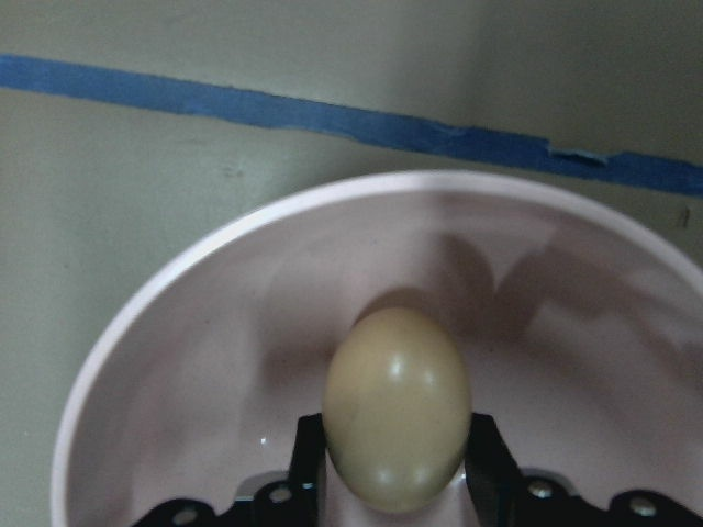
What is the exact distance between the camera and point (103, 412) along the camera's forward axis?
0.350 ft

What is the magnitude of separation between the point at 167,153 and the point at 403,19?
0.08 metres

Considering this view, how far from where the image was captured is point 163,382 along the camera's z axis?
0.13m

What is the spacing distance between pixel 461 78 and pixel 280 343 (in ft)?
0.31

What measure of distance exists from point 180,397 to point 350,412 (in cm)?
4.6

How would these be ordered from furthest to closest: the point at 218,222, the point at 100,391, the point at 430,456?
the point at 218,222 > the point at 430,456 > the point at 100,391

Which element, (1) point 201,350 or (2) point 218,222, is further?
(2) point 218,222

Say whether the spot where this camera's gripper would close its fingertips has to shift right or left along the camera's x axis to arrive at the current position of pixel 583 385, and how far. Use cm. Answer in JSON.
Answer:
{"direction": "right", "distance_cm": 5.2}

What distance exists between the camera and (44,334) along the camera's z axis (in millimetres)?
169

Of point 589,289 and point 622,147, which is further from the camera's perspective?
point 622,147

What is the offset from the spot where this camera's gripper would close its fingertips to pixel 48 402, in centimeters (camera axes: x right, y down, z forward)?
(-11.8, -1.0, 1.5)

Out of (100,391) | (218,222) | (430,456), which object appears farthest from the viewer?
(218,222)

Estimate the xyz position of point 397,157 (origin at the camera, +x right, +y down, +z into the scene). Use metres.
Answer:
(0.013, -0.033, 0.154)

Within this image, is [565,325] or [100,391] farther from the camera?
[565,325]

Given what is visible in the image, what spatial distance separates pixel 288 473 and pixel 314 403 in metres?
0.04

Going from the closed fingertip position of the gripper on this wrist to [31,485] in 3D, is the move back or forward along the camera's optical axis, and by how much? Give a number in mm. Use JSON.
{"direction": "forward", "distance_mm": 22}

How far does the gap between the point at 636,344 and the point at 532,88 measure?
3.07 inches

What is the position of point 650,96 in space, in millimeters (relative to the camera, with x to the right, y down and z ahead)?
(87, -50, 149)

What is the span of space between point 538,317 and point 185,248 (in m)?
0.11

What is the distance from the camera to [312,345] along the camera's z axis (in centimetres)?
15.7

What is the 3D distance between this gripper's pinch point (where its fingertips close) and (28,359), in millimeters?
126

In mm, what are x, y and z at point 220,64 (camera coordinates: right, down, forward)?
(-39, -59, 149)

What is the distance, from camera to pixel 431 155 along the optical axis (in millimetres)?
154

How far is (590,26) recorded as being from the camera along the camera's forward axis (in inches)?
5.72

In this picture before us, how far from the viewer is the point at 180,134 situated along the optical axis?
0.15 m

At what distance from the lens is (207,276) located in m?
0.10

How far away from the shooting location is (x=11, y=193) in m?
0.16
